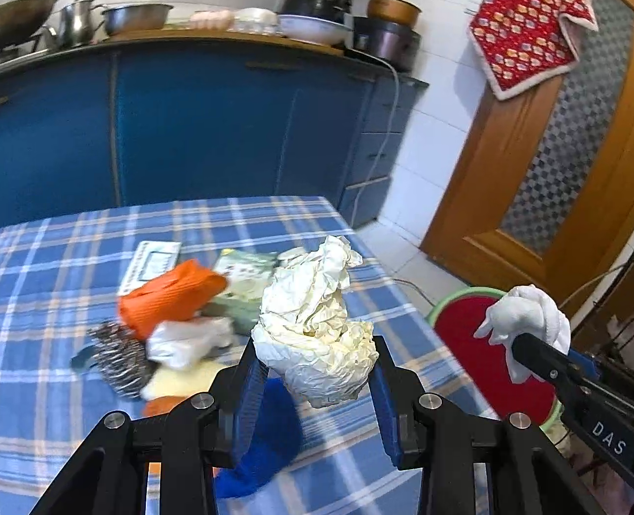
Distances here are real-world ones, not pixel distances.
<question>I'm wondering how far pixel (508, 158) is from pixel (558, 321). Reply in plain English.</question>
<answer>The actual distance between pixel (558, 321) and pixel (508, 158) is close to 115.7 cm.</answer>
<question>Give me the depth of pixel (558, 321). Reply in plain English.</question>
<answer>Pixel (558, 321) appears at a camera distance of 13.7 cm.</answer>
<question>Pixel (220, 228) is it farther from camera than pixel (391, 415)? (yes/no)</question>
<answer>yes</answer>
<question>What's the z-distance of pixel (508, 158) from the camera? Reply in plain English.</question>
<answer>In camera coordinates, pixel (508, 158) has a depth of 100.7 cm.</answer>
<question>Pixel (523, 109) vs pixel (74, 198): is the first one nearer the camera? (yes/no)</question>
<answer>no</answer>
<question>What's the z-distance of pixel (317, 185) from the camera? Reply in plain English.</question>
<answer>The image puts pixel (317, 185) at a depth of 104.8 cm.</answer>
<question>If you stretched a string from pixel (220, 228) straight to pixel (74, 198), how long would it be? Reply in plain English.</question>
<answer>The Euclidean distance from pixel (220, 228) to pixel (74, 198) measures 35.6 cm.</answer>
